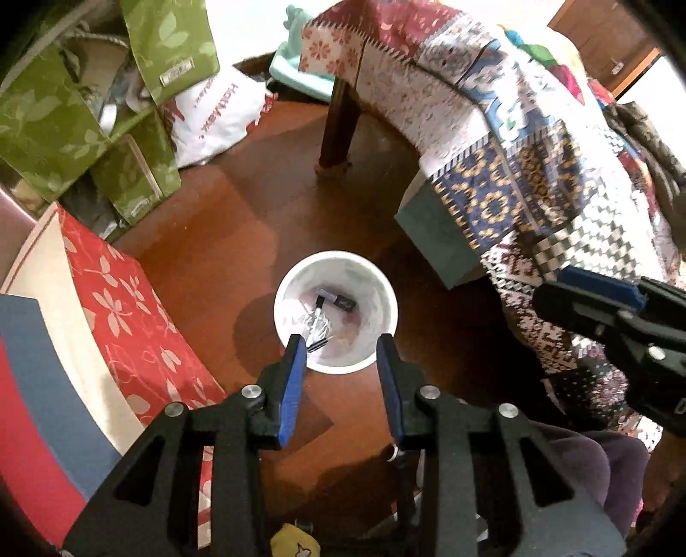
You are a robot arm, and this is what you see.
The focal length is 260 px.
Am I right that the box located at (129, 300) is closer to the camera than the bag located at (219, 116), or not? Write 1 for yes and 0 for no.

1

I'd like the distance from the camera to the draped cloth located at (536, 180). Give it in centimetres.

~25.1 centimetres

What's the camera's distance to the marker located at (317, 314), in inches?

~21.0 inches

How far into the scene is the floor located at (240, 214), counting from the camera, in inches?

~23.4 inches

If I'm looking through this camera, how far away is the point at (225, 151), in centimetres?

~63.1 centimetres

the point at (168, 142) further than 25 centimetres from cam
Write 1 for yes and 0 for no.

1

